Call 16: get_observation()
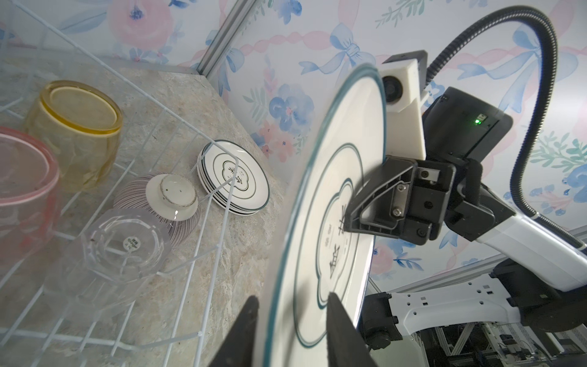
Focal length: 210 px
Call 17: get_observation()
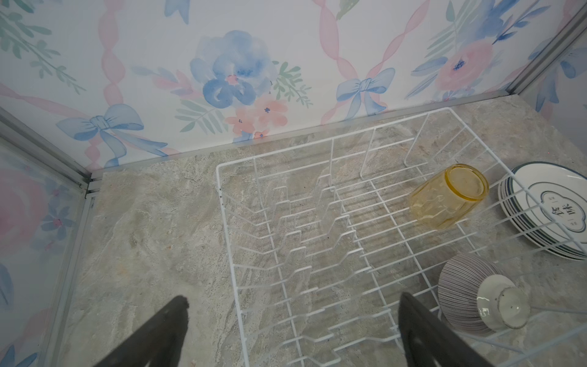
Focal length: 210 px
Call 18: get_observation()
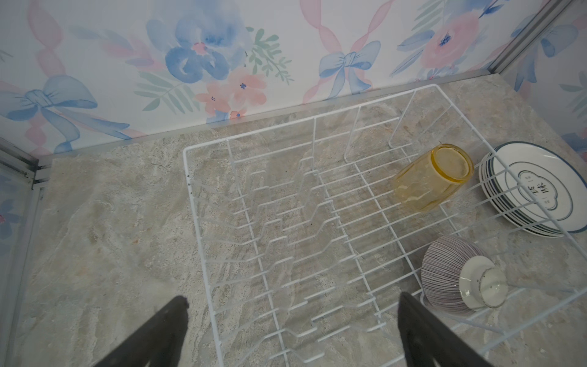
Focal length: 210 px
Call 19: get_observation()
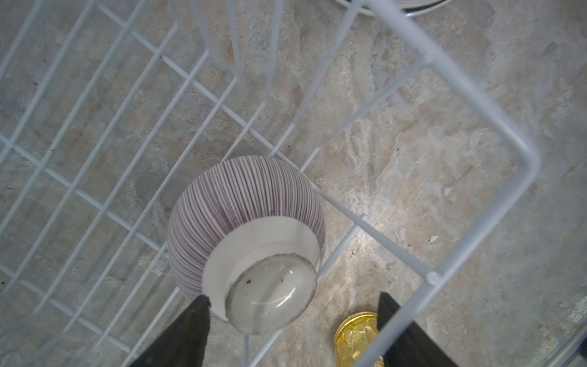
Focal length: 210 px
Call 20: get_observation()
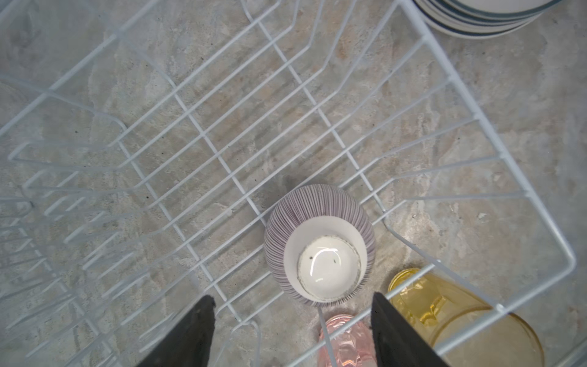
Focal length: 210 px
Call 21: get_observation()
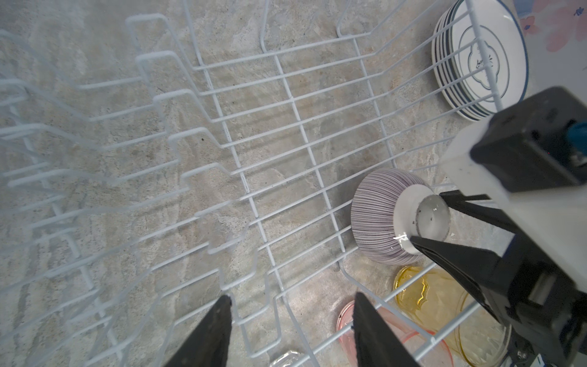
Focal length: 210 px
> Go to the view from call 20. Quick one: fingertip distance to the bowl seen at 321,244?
7.0 cm
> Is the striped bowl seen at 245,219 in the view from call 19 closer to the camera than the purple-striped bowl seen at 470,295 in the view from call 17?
yes
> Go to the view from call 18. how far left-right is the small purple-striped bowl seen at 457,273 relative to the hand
23.5 cm to the right
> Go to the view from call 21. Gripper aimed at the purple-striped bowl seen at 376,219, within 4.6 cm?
no
